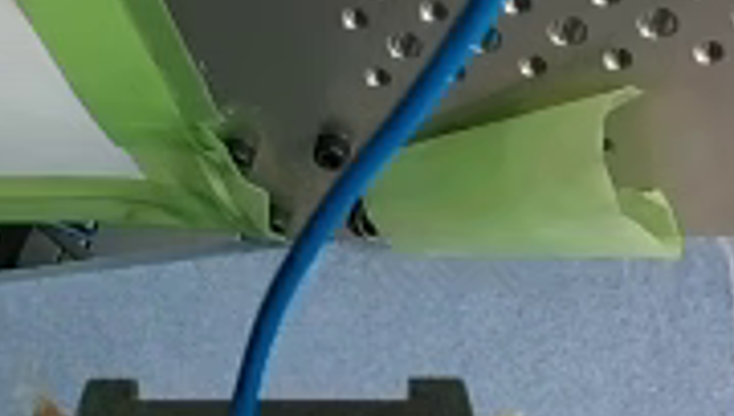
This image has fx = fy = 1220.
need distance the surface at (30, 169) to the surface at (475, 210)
Approximately 15.4 centimetres
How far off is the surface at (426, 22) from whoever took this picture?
Approximately 30.6 centimetres
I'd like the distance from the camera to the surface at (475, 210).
Approximately 34.2 centimetres
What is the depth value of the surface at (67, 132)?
Approximately 37.8 centimetres
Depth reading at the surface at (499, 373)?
Approximately 42.2 centimetres
